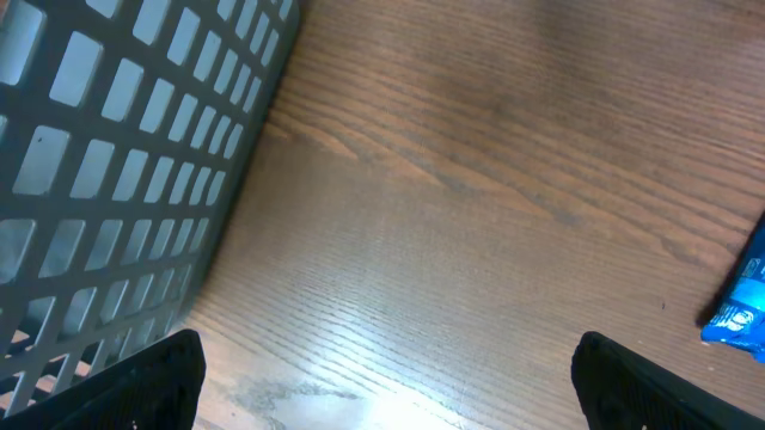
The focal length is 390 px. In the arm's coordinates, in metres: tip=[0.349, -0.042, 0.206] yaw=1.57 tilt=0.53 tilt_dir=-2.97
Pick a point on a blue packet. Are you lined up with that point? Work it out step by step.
Blue packet: at (734, 329)
Spot straight below the gripper: (411, 275)
Error right in the image ≈ 0.224 m
Error up in the image ≈ -0.031 m
Image right, in the arm's axes = (cos(yaw), sin(yaw)) = (cos(1.57), sin(1.57)) = (0.001, 1.000)
Image up, in the arm's axes = (-sin(yaw), cos(yaw)) = (-1.000, 0.001)
Move = error right × image right + error up × image up = 0.224 × (0.001, 1.000) + (-0.031) × (-1.000, 0.001) = (0.031, 0.224) m
Goal = tip + move = (0.349, -0.042) + (0.031, 0.224) = (0.380, 0.182) m
Length of the move = √(0.031² + 0.224²) = 0.226 m
Lined up (within 0.02 m)? 0.226 ≥ 0.02, so no
